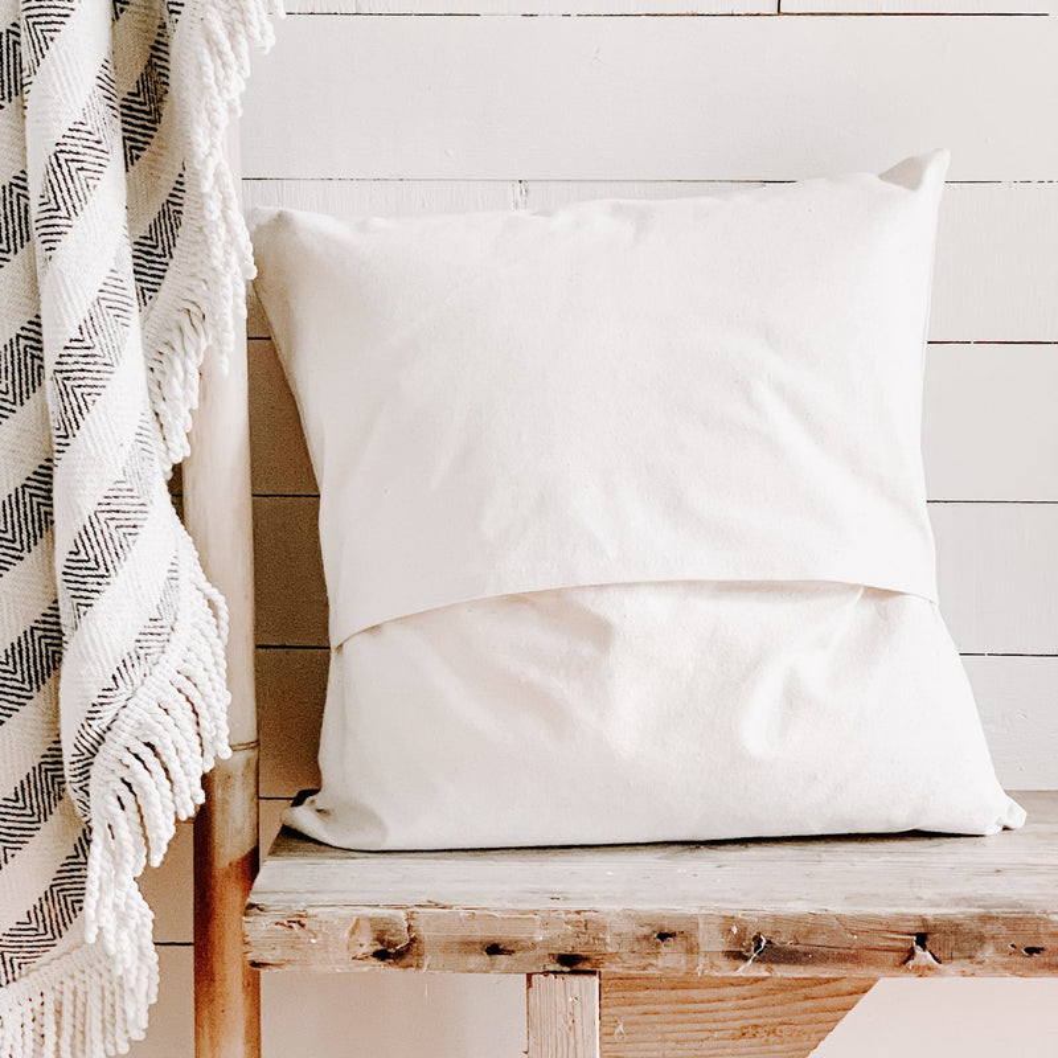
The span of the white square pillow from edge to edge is 54.0 centimeters.
